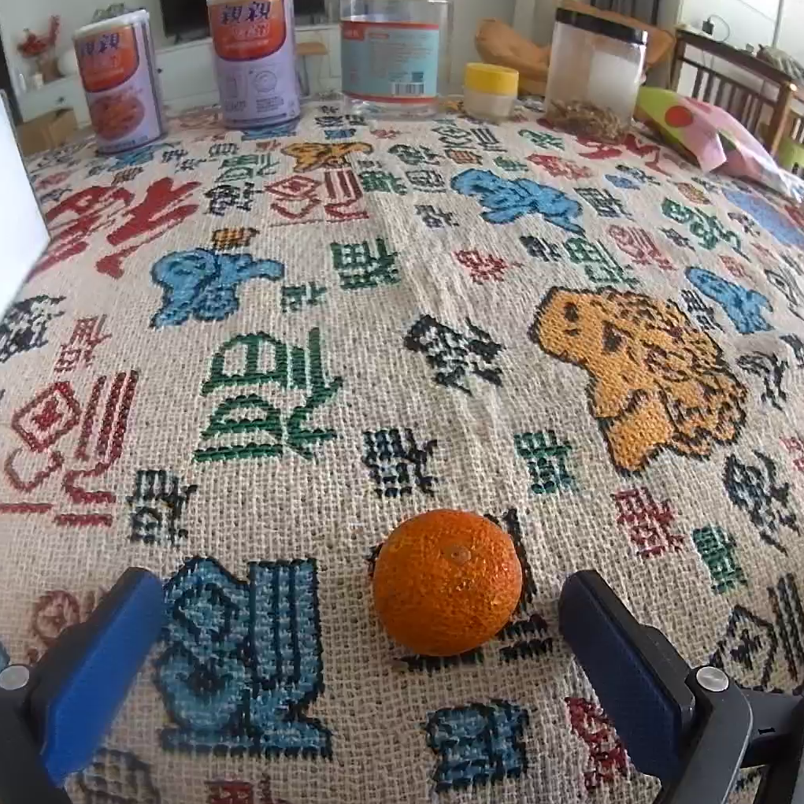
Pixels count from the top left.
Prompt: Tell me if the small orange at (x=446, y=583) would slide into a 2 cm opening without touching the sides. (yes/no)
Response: No

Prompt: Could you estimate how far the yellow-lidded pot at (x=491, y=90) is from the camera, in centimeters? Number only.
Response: 31.3

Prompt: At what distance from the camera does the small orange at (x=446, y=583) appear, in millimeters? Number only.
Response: 91

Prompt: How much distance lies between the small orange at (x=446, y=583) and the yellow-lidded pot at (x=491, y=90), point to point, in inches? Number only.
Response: 15.5

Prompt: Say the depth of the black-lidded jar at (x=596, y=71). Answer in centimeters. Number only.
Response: 28.5

